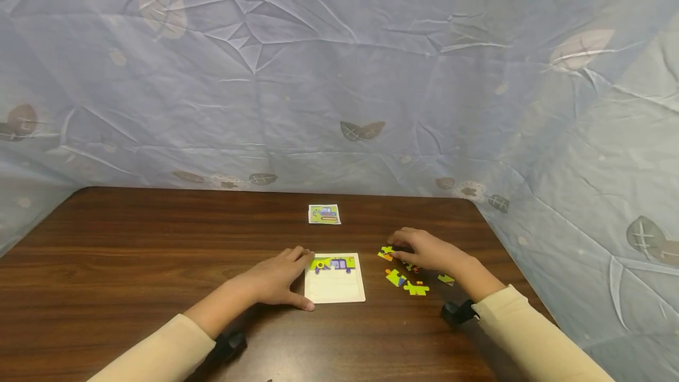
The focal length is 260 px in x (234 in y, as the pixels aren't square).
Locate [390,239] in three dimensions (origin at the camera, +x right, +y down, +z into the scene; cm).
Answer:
(11.3, 12.1, 56.5)

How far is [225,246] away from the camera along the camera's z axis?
0.521 meters

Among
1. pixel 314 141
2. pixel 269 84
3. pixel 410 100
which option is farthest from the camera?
pixel 314 141

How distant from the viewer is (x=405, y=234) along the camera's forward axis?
0.507 m

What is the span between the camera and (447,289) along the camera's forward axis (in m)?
0.498

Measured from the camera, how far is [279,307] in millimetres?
430

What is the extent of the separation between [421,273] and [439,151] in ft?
0.977

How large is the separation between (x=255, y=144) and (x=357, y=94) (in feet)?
0.747

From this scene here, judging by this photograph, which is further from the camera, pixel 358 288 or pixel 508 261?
pixel 508 261

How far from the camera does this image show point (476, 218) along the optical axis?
679 mm

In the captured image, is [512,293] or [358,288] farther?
[358,288]

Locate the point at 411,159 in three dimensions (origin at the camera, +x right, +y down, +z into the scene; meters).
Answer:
(0.167, -0.080, 0.596)

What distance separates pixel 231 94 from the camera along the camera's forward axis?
1.414 ft

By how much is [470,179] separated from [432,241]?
29.7 centimetres

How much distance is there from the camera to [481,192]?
2.224 ft

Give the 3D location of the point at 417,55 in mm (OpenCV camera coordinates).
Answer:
(126, -241, 410)

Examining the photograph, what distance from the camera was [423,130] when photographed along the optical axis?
0.530 metres

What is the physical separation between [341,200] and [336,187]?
1.59 inches

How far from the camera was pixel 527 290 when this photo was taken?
0.514 meters

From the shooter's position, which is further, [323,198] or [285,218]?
[323,198]

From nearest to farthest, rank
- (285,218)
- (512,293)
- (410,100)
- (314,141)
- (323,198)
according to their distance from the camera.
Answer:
(512,293) < (410,100) < (314,141) < (285,218) < (323,198)

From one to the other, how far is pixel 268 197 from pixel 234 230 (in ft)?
0.437

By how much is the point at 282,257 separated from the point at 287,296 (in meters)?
0.073
